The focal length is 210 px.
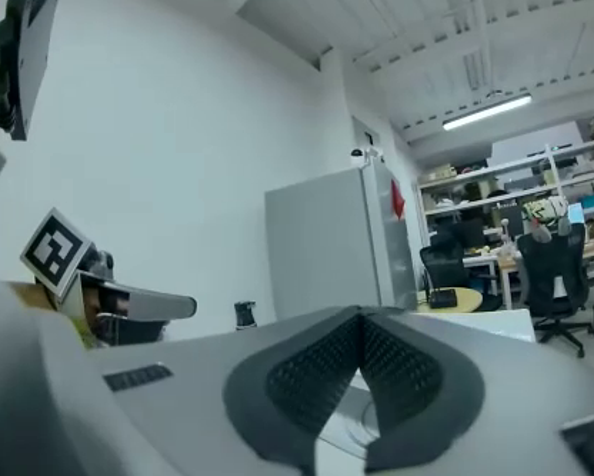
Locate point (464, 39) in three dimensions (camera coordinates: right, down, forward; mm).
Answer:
(1400, -1783, 1032)

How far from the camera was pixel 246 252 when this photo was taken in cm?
107.4

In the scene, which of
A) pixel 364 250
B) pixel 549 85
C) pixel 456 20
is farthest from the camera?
pixel 549 85

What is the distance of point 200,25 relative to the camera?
890 millimetres

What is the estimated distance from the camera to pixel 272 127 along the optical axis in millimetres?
1238

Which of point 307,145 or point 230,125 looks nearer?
point 230,125

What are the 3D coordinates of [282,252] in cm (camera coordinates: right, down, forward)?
(-6.7, 6.3, 98.7)

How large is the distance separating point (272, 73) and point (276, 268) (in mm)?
1257

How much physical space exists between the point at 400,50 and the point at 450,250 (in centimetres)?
214.2

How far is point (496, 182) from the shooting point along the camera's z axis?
2.225 meters

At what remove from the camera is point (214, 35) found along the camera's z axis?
3.136ft

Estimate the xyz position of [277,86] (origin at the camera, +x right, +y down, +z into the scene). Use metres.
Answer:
(-0.184, -1.010, 1.285)

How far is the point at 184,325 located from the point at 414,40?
2.630 meters

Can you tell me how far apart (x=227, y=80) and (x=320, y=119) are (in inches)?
31.27

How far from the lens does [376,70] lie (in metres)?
1.757

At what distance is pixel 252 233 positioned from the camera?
43.40 inches

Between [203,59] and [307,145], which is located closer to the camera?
[203,59]

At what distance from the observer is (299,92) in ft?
4.656

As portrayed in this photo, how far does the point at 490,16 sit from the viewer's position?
742mm

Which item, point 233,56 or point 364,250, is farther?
point 233,56

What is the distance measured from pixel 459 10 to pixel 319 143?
66.14 inches

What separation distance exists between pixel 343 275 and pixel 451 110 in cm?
335.8

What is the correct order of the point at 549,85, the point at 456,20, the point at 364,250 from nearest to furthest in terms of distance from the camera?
the point at 364,250, the point at 456,20, the point at 549,85
